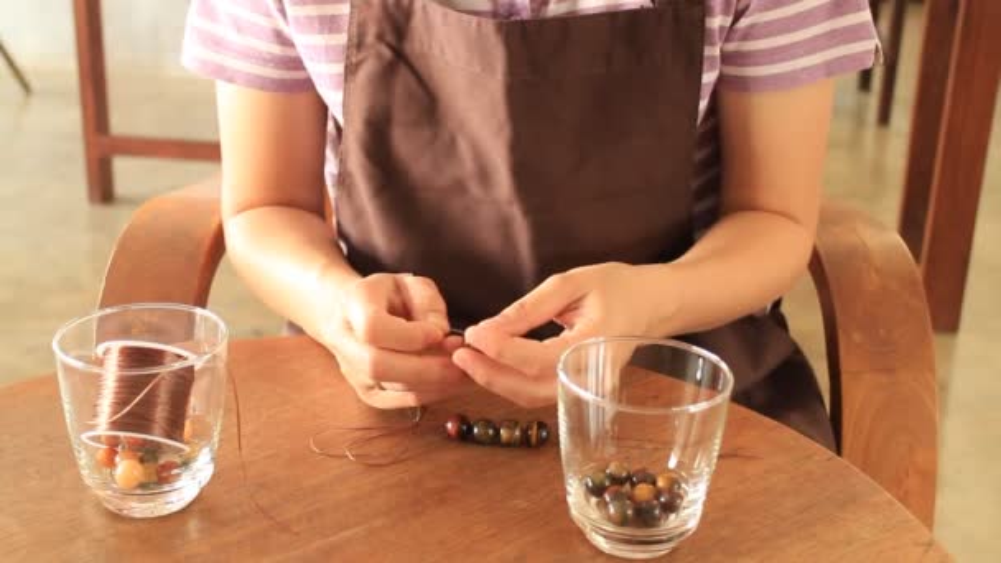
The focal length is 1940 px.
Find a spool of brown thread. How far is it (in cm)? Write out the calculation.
Pixel: (142, 392)
Edges: (129, 343), (155, 440)
Span in the image = √((155 − 129)² + (440 − 343)²) = 100 px
Physical span ≈ 4.4 cm
Depth = focal length × physical span / span in the image = 1940 × 4.4 / 100 = 85.4 cm
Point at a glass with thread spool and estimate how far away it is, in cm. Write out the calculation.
Pixel: (144, 402)
Edges: (140, 303), (147, 516)
Span in the image = √((147 − 140)² + (516 − 303)²) = 213 px
Physical span ≈ 9.4 cm
Depth = focal length × physical span / span in the image = 1940 × 9.4 / 213 = 85.6 cm
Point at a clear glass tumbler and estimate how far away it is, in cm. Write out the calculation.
Pixel: (639, 440)
Edges: (631, 557), (647, 339)
Span in the image = √((647 − 631)² + (557 − 339)²) = 219 px
Physical span ≈ 9.6 cm
Depth = focal length × physical span / span in the image = 1940 × 9.6 / 219 = 85.0 cm
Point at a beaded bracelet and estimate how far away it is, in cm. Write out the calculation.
Pixel: (498, 432)
Edges: (445, 428), (549, 437)
Span in the image = √((549 − 445)² + (437 − 428)²) = 104 px
Physical span ≈ 4.9 cm
Depth = focal length × physical span / span in the image = 1940 × 4.9 / 104 = 91.4 cm
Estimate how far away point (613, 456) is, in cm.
85.8
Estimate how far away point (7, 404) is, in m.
0.94
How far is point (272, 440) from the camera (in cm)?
92.3
